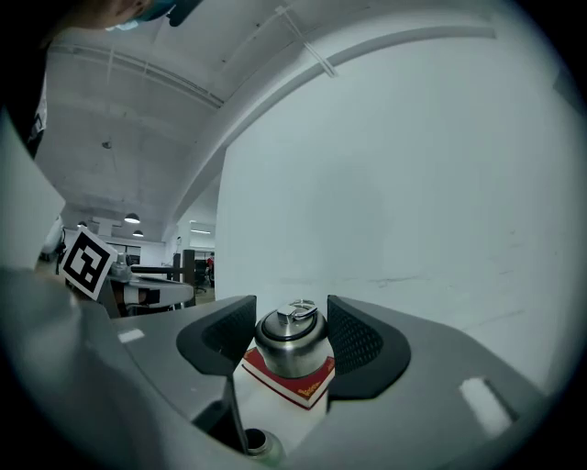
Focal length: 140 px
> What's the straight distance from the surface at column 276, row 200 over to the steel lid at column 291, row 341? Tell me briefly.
roughly 54.6 centimeters
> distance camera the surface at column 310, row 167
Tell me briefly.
Roughly 48.8 centimeters.
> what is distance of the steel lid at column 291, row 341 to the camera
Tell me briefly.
Close to 6.7 centimeters.
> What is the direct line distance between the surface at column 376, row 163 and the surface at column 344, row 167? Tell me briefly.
10.0 centimeters or so.
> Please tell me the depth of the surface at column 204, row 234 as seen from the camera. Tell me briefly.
I'd estimate 441.9 centimeters.
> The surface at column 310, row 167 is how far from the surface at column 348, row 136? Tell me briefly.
The distance is about 17.6 centimeters.
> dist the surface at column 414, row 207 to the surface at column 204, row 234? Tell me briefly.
Roughly 541.7 centimeters in a straight line.
